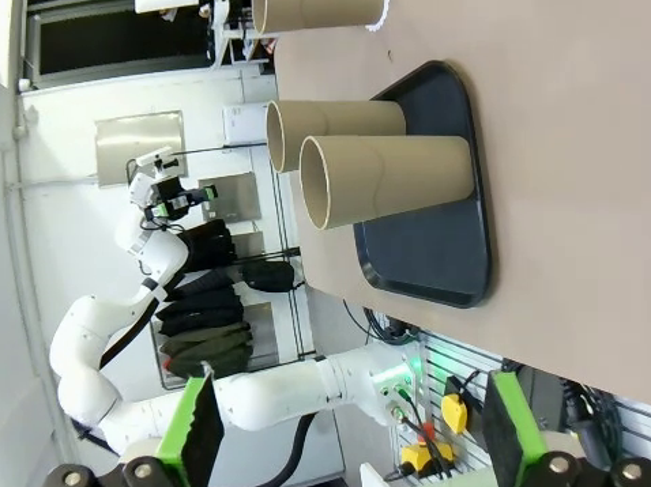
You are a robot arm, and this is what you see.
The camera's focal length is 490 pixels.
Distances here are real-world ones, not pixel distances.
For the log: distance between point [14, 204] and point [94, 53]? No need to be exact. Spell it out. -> One hundred fifty-one centimetres
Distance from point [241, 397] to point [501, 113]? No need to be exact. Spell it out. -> Seventy centimetres
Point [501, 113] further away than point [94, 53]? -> Nope
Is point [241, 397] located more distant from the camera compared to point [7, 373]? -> Nope
